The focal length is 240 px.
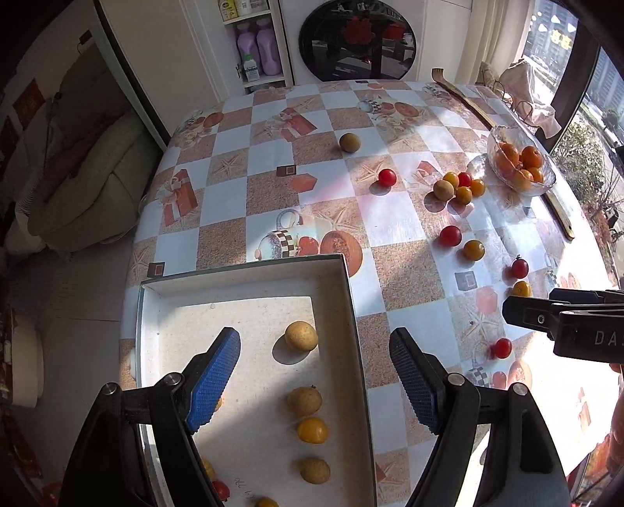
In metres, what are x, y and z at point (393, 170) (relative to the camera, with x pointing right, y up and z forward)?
(0.100, 0.122, 0.277)

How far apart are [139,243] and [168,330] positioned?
0.139 m

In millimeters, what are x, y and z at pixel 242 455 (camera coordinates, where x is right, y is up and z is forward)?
(-66, -175, 165)

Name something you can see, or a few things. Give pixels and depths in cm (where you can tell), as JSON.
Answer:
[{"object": "white tray", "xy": [342, 281]}, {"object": "tan longan", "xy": [300, 336], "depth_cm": 18.6}, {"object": "lone longan", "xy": [348, 142], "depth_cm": 27.6}, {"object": "sofa", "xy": [90, 194]}, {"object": "yellow tomato", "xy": [312, 430], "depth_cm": 15.7}]

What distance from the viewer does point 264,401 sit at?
0.187m

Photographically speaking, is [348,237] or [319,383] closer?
[319,383]

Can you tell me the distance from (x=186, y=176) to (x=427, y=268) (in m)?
0.346

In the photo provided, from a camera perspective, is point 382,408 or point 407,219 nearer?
point 382,408

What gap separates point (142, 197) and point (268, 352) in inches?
44.63

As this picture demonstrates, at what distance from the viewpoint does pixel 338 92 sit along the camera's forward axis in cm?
36.5

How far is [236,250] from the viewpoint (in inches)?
9.96

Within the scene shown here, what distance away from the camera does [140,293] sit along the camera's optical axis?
0.202 m

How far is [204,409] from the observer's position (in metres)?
0.065

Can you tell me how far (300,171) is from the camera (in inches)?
11.35

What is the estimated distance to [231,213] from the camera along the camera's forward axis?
274 millimetres

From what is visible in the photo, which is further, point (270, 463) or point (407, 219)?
point (407, 219)

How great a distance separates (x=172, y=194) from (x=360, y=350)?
31.9 cm

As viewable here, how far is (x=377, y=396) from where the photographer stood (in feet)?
0.605
